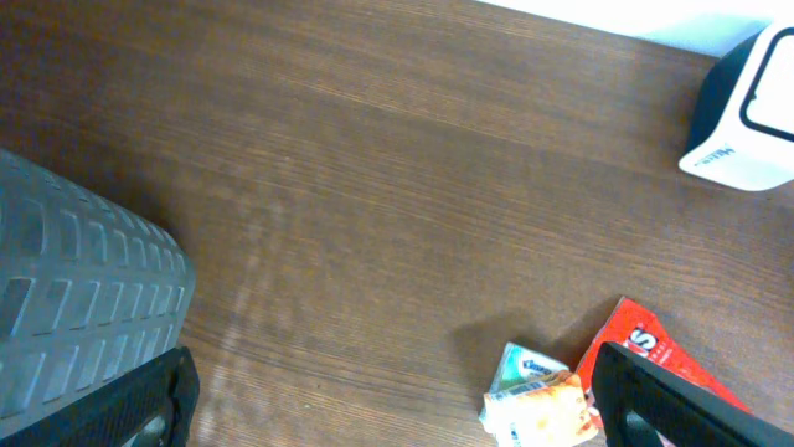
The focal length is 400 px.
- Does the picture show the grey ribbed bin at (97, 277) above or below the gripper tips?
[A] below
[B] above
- B
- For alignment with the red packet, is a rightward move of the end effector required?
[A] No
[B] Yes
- B
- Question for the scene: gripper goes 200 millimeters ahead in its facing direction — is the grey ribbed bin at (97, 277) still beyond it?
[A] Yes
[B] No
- B
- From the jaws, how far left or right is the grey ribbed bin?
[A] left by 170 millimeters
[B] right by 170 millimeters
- A
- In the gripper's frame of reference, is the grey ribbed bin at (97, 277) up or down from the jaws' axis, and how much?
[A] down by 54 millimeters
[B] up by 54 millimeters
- A
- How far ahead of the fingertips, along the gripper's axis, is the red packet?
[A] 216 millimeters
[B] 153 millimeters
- A
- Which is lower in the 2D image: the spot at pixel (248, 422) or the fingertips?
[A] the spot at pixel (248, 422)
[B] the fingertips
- A
